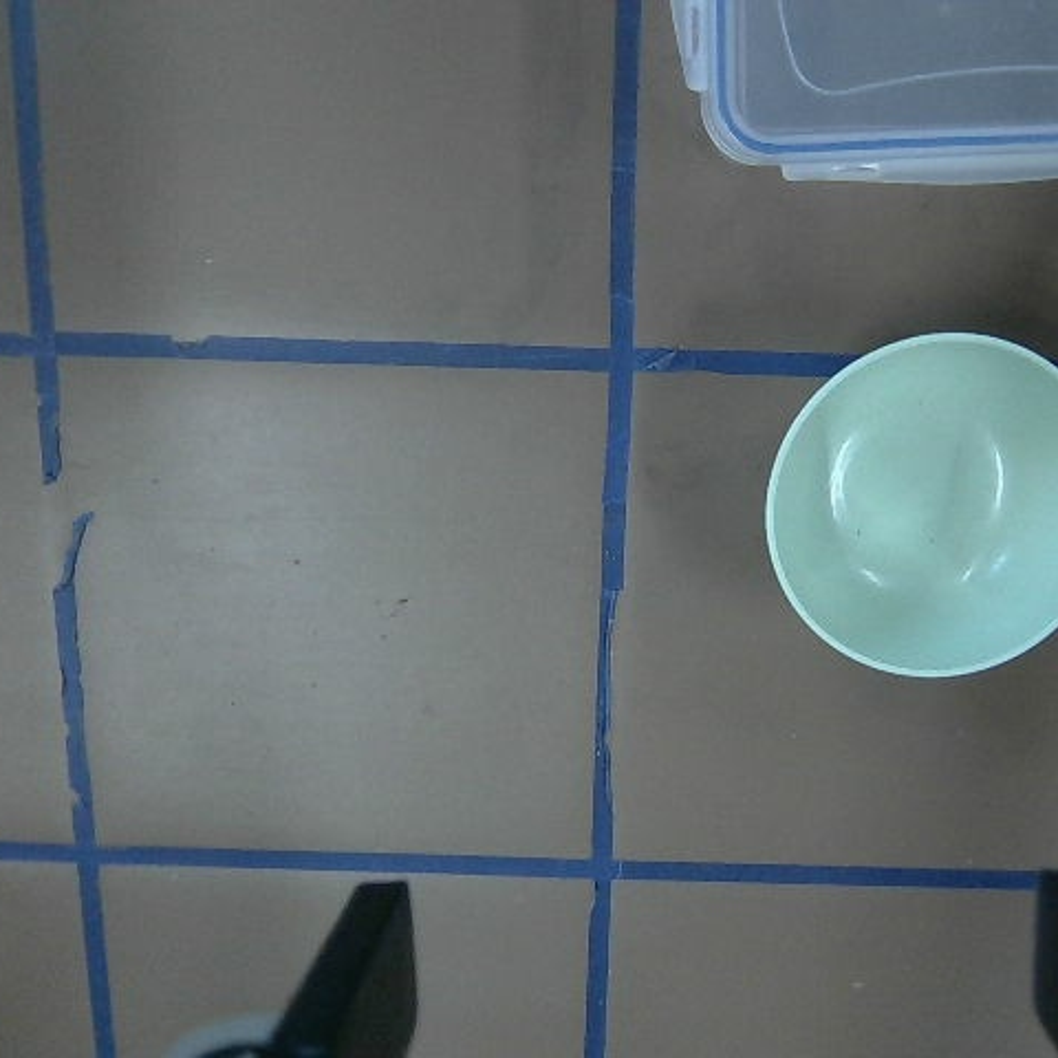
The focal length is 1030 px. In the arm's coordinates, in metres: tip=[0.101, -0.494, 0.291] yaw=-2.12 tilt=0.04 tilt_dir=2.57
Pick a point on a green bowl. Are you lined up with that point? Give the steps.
Green bowl: pixel (942, 503)
Going straight down, the gripper lands at: (670, 554)
Offset right in the image ≈ 0.118 m
Offset up in the image ≈ 0.022 m
Image right, in the arm's axes = (cos(yaw), sin(yaw)) = (cos(-2.12), sin(-2.12)) = (-0.522, -0.853)
Image up, in the arm's axes = (-sin(yaw), cos(yaw)) = (0.853, -0.522)
Move = offset right × image right + offset up × image up = 0.118 × (-0.522, -0.853) + 0.022 × (0.853, -0.522) = (-0.043, -0.112) m
New position = tip + move = (0.101, -0.494) + (-0.043, -0.112) = (0.058, -0.606) m
Length of the move = √((-0.043)² + (-0.112)²) = 0.120 m
Lined up (within 0.02 m)? 0.120 ≥ 0.02, so no
